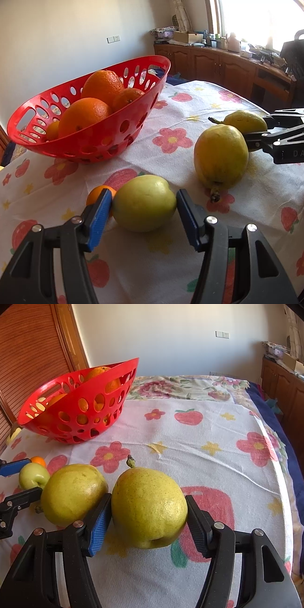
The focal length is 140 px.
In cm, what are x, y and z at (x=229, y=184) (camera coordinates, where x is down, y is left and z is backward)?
(3.0, -7.2, -11.7)

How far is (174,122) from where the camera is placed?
236 millimetres

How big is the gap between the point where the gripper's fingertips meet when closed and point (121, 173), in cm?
5.6

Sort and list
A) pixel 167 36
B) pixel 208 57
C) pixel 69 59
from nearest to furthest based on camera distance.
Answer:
1. pixel 208 57
2. pixel 69 59
3. pixel 167 36

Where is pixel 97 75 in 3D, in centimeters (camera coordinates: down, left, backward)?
(-12.0, 8.5, -19.1)

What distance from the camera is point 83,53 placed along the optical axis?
1364 millimetres

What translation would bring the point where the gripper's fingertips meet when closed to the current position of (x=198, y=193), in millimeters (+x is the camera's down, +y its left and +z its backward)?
(7, -58, -16)

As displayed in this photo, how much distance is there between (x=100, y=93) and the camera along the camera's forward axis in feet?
0.63

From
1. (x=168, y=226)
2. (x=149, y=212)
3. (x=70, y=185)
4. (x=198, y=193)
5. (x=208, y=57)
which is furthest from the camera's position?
(x=208, y=57)

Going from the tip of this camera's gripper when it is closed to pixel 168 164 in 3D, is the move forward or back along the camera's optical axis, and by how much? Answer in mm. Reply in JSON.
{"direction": "forward", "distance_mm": 49}

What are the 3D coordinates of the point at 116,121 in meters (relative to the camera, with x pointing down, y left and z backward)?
(-0.025, 0.028, -0.112)

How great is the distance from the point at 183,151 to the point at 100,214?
13.8 centimetres

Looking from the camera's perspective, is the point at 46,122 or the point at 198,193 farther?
the point at 46,122

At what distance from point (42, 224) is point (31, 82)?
6.573ft

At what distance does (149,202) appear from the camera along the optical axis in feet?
0.32

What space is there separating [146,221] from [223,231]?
0.06 m

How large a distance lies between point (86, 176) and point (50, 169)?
0.08 meters

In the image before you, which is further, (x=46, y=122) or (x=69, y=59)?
(x=69, y=59)

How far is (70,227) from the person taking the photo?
6.3cm

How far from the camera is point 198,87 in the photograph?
33.4 centimetres

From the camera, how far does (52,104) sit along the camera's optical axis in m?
0.22

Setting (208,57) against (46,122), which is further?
(208,57)

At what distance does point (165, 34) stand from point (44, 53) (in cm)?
159.5

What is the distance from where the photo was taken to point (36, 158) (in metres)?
0.22

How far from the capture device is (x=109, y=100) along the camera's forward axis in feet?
0.66

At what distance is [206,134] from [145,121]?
135mm

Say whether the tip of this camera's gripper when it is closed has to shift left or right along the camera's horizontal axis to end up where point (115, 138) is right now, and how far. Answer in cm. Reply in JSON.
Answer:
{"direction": "left", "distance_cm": 2.9}
